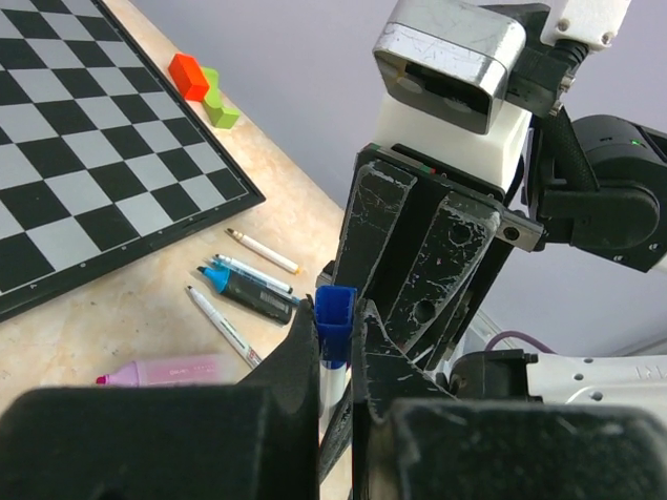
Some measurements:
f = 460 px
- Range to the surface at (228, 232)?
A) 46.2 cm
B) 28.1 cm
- A
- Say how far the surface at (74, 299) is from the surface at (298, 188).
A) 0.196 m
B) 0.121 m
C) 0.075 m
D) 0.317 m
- D
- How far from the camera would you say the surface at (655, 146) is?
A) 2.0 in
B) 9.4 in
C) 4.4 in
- B
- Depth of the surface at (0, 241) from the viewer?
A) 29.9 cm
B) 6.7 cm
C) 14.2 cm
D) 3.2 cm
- A
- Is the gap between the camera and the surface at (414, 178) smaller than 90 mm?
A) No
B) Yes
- A
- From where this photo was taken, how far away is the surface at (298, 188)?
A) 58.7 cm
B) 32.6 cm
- A
